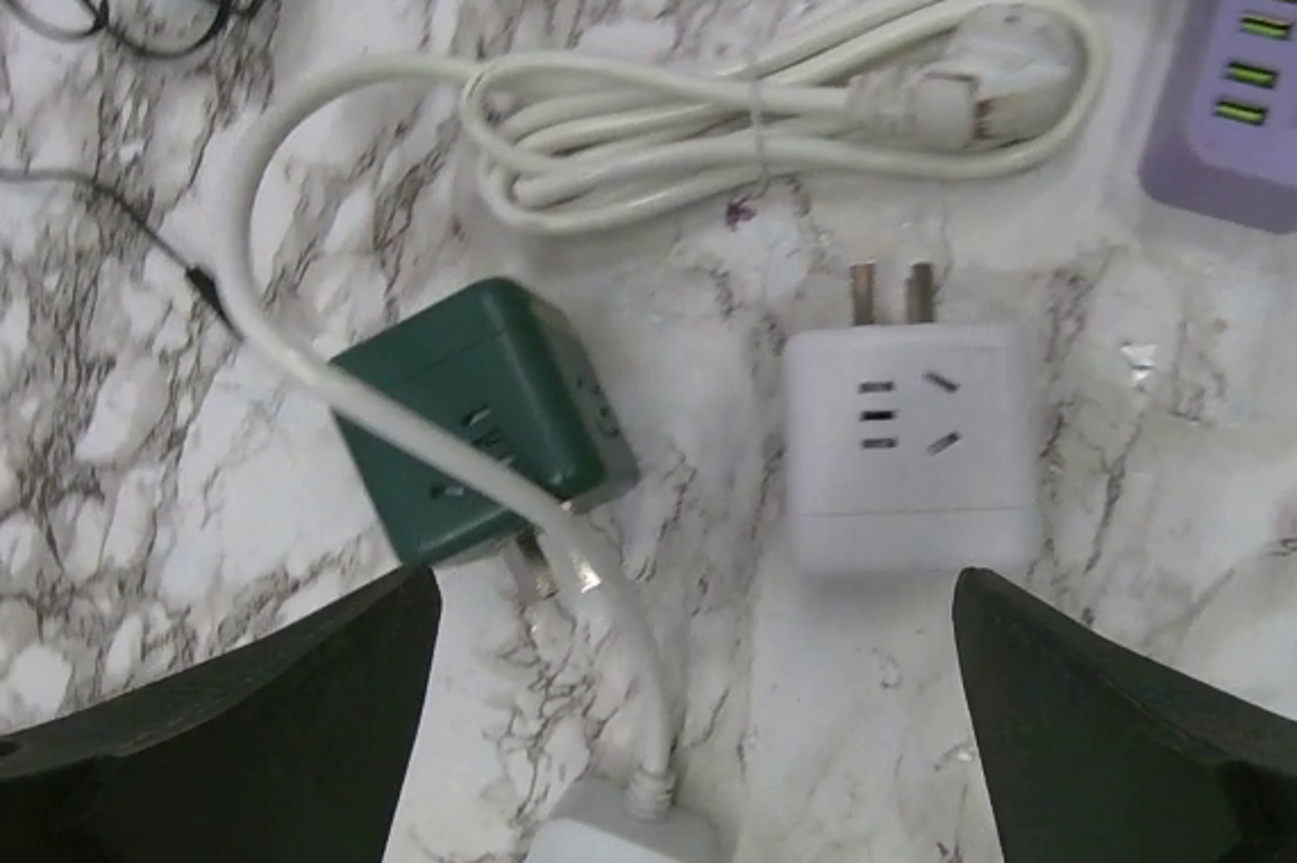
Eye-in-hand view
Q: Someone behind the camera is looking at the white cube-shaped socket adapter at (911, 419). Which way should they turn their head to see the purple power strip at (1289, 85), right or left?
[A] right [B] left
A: [A] right
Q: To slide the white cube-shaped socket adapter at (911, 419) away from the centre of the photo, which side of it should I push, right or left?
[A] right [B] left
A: [B] left
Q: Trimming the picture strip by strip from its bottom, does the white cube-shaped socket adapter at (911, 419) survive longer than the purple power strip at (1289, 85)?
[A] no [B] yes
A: [A] no
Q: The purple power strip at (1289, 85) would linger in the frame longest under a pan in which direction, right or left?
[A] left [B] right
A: [B] right
